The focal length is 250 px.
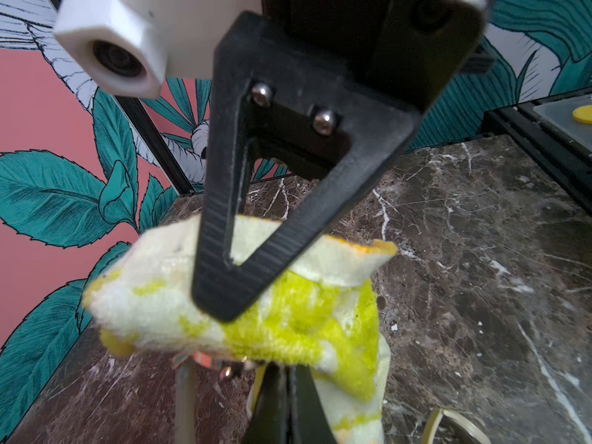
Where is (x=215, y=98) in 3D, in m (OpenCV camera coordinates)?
(-0.022, -0.031, 0.065)

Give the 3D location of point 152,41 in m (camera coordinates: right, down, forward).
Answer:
(-0.051, -0.061, 0.086)

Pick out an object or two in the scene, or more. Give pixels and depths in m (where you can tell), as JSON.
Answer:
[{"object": "watch", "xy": [206, 358]}, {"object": "cloth", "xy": [285, 327], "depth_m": 0.072}]

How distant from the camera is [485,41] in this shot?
16.70 inches

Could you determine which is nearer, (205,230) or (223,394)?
(205,230)

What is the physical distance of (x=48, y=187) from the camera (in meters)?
0.411

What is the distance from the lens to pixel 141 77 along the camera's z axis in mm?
93

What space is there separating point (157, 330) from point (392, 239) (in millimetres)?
336

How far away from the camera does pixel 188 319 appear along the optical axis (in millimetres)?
67

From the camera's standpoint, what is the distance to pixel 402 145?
62mm

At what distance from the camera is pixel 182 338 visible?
67mm

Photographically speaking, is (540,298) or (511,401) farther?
(540,298)

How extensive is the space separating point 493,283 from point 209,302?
31.8cm

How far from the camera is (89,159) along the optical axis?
0.478 meters

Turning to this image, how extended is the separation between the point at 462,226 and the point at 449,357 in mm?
165

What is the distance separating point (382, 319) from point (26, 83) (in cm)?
64.1

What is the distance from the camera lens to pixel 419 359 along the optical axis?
0.249m

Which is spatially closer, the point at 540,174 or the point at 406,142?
the point at 406,142
